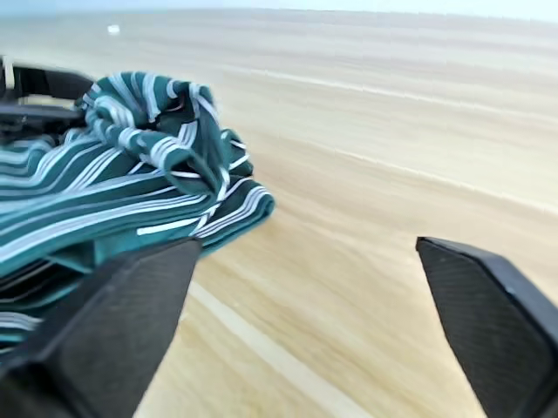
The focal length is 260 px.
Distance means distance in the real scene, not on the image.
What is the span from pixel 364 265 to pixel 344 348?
4.3cm

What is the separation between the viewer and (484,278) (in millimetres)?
65

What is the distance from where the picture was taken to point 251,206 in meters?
0.160

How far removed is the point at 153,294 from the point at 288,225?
0.091 metres

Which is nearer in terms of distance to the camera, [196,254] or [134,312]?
[134,312]

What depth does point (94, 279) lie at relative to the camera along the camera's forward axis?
0.202 ft

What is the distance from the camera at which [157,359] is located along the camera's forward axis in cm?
7.6

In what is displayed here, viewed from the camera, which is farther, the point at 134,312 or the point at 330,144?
the point at 330,144

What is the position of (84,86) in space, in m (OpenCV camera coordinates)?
(-0.211, -0.144, 0.277)

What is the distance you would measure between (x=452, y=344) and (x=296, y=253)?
0.079 metres

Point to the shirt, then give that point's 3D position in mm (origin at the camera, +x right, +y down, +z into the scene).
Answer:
(112, 187), at (-98, -21, 150)

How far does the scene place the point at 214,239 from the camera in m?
0.146

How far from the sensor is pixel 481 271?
65 millimetres

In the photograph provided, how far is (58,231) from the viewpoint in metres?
0.122

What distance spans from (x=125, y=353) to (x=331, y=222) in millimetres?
116

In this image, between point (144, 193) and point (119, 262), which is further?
point (144, 193)

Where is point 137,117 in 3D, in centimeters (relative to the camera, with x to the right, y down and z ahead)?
(-10.4, -7.5, 18.7)

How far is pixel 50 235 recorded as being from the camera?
12.0 centimetres
